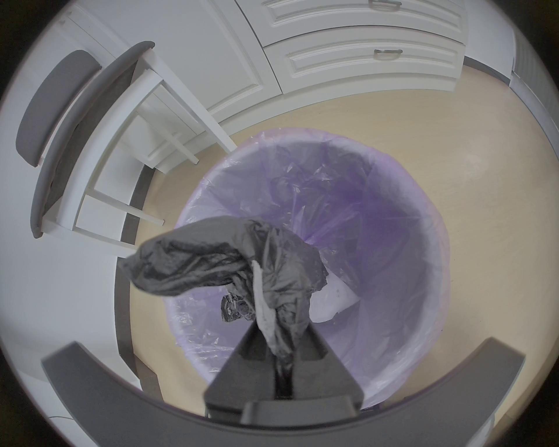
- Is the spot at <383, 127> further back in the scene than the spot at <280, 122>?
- no
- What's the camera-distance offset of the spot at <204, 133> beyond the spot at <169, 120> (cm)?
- Close to 11.7 centimeters.
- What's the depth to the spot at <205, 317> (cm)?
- It's about 12.7 centimeters away.
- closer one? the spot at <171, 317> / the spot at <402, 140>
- The spot at <171, 317> sits closer.
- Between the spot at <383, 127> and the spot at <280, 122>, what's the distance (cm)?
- 36.4 centimeters or so.
